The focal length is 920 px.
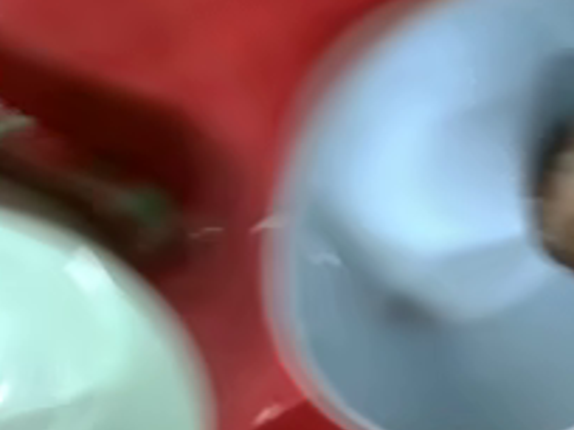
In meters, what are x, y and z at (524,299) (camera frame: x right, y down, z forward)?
(0.065, 0.023, 0.245)

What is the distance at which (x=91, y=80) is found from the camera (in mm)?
209

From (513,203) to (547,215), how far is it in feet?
0.06

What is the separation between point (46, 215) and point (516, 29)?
11.9cm

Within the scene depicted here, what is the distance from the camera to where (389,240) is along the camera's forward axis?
237 mm

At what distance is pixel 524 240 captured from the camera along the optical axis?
246mm

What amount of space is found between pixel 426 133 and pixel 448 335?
0.182 feet

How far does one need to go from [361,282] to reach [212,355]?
47 mm

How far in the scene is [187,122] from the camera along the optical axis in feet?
0.71

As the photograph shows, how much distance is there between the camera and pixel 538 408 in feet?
0.74

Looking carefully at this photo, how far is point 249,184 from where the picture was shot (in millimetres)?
228

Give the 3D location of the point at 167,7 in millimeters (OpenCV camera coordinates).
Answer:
(-26, -46, 205)

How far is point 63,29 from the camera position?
0.20 meters

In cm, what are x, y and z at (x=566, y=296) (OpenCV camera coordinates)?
(7.6, 2.2, 24.1)

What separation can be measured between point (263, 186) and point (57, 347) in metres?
0.06

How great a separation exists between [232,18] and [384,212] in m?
0.06

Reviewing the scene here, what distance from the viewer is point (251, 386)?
25.5cm

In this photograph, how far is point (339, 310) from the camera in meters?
0.22
